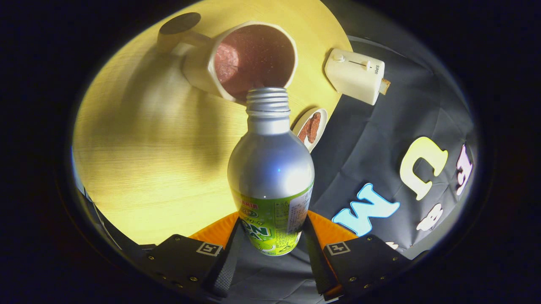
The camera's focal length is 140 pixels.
the silver bottle at (270, 169) depth estimate ... 0.076 metres
distance from the small white dish at (310, 126) to the cream toaster-like box at (355, 76) ... 0.254 metres
farther target (the small white dish at (310, 126), the cream toaster-like box at (355, 76)) ... the small white dish
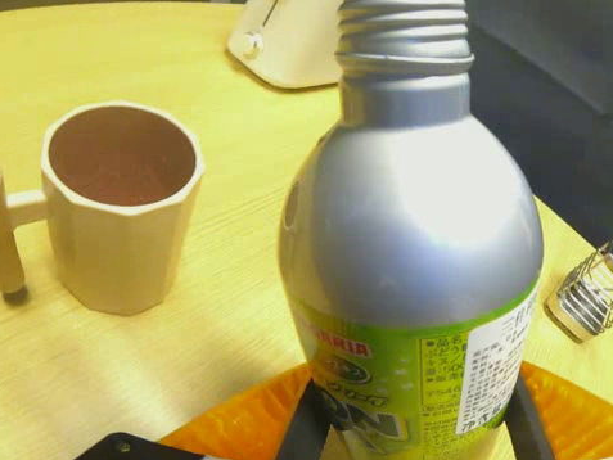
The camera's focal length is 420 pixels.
the spot at (346, 237) depth estimate ... 0.078 metres
distance from the spot at (386, 57) to the spot at (306, 116) ... 0.444 metres
farther target (the spot at (204, 215), the spot at (548, 35)) ... the spot at (548, 35)
